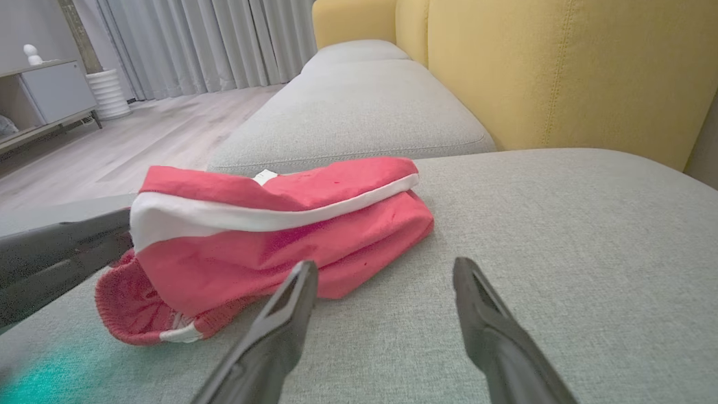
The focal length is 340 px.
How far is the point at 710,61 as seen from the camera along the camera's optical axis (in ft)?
1.596

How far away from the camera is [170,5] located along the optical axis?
10.937ft

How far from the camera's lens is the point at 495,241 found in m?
0.252

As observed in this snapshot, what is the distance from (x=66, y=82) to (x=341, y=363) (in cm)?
315.1

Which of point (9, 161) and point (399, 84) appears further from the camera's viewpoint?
point (9, 161)

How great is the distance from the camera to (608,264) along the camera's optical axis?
0.216 metres

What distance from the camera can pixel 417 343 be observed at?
0.180 metres

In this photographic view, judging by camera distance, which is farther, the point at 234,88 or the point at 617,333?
the point at 234,88

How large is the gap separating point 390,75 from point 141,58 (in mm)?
3419

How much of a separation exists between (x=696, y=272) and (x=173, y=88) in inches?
164.40

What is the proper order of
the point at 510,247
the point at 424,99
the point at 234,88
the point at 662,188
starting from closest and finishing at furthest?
1. the point at 510,247
2. the point at 662,188
3. the point at 424,99
4. the point at 234,88

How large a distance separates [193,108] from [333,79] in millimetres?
2311

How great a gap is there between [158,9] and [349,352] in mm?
4089

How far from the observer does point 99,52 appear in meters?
3.247

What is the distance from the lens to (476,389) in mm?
153

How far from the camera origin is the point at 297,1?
130.87 inches

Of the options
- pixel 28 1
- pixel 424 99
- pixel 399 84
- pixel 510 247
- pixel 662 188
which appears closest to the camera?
pixel 510 247

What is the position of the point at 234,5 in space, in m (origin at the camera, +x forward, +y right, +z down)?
(3.337, -1.125, -1.779)

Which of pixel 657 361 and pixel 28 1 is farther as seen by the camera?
pixel 28 1

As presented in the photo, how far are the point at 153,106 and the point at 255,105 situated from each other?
1.214 meters

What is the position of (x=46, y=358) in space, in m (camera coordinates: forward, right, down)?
(0.202, -0.193, 0.096)

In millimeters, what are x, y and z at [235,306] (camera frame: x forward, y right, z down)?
(203, -75, 64)

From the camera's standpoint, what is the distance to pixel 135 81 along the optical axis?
359.7 cm
